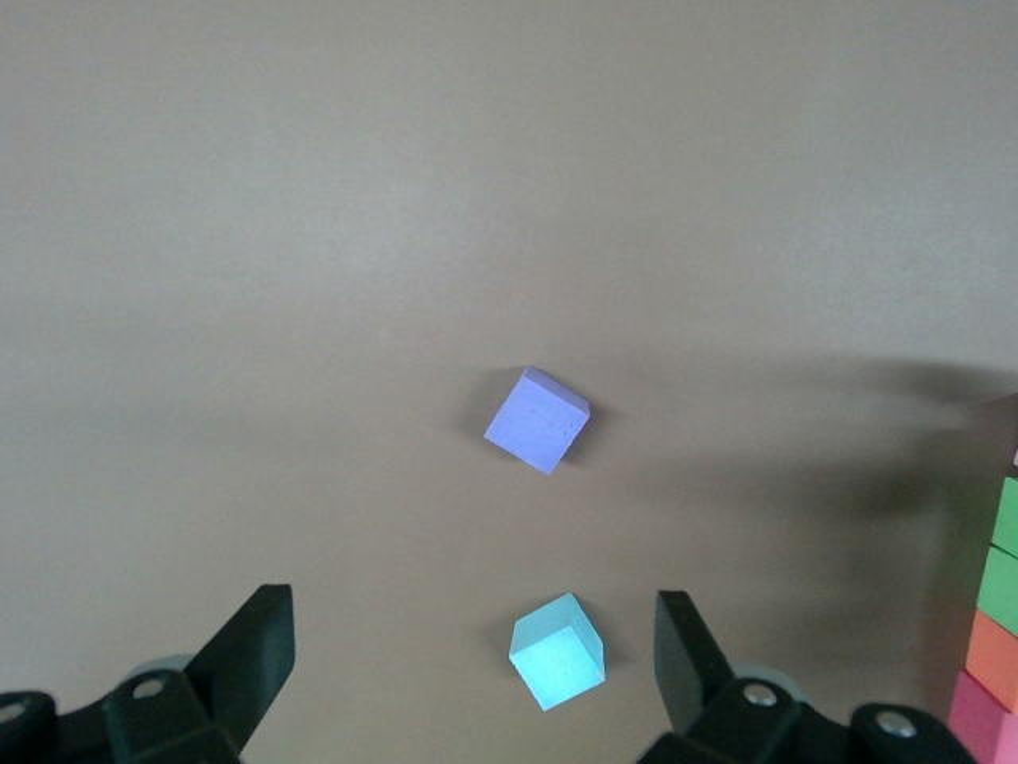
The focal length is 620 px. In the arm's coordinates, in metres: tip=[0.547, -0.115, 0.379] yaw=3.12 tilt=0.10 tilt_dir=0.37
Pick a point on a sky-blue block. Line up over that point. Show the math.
Sky-blue block: at (557, 653)
Spot straight below the gripper: (538, 415)
Offset right in the image ~ 0.012 m
Offset up in the image ~ -0.206 m
Image right, in the arm's axes = (cos(yaw), sin(yaw)) = (cos(3.12), sin(3.12)) = (-1.000, 0.022)
Image up, in the arm's axes = (-sin(yaw), cos(yaw)) = (-0.022, -1.000)
Move = offset right * image right + offset up * image up = 0.012 * (-1.000, 0.022) + (-0.206) * (-0.022, -1.000) = (-0.007, 0.206) m
New position = tip + move = (0.547, -0.115) + (-0.007, 0.206) = (0.540, 0.091) m
Distance to move = sqrt((-0.007)**2 + 0.206**2) = 0.206 m
Lined up already (within 0.02 m)? 0.206 >= 0.02, so no
